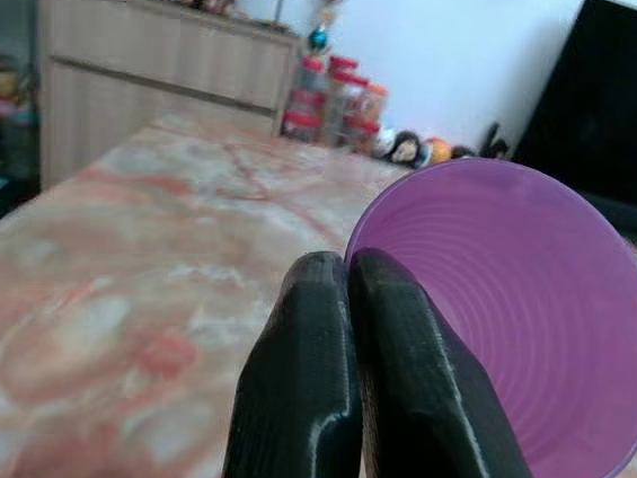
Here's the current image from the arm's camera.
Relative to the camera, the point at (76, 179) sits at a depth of 46.0cm.
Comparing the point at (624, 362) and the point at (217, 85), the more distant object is the point at (217, 85).
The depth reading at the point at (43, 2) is 96.8cm.
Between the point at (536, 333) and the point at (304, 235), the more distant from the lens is the point at (304, 235).
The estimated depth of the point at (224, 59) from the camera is 103.9cm.
